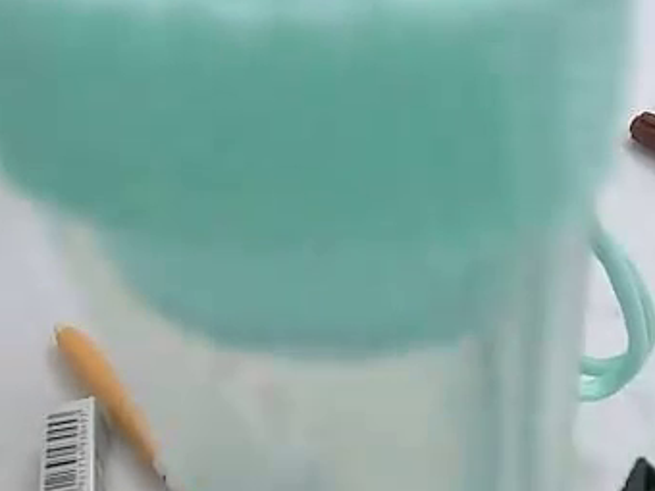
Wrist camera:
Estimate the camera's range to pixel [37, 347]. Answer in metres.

0.296 m

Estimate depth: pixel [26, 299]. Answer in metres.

0.311 m

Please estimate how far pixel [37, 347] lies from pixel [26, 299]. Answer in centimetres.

2.3 cm

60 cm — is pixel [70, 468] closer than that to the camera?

yes

